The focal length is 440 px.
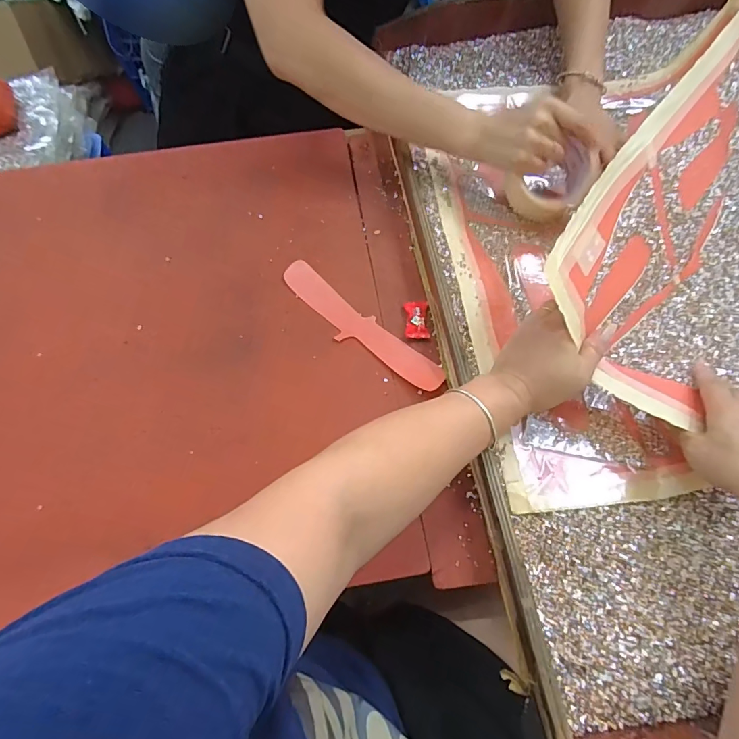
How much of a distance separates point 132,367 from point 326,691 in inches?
14.83

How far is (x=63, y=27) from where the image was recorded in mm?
1354

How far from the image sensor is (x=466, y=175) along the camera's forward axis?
0.577 meters

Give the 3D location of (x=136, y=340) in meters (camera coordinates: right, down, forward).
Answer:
(-0.265, -0.033, 0.499)

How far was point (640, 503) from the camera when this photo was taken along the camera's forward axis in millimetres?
400

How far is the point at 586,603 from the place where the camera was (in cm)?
37.1

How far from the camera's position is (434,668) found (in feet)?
1.521

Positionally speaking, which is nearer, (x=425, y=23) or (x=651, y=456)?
(x=651, y=456)

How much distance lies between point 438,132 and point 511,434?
36.5 cm

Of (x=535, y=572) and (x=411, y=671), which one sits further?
(x=411, y=671)

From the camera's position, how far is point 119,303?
0.514 m

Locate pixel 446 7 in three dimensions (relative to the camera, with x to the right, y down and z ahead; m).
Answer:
(0.118, -0.550, 0.668)

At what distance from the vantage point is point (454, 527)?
41.0 centimetres

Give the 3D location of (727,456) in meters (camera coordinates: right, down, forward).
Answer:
(0.273, 0.067, 0.335)

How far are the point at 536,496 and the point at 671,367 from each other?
0.182 meters

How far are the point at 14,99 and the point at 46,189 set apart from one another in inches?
17.88

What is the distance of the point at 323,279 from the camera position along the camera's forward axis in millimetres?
528

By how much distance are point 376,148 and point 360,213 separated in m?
0.120

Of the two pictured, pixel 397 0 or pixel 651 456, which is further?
pixel 397 0

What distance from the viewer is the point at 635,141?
40.8cm

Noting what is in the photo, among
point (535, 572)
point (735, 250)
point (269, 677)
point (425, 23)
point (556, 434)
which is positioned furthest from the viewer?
point (425, 23)

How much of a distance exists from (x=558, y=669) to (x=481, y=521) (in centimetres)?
12.3

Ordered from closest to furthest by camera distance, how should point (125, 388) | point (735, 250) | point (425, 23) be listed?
point (125, 388)
point (735, 250)
point (425, 23)
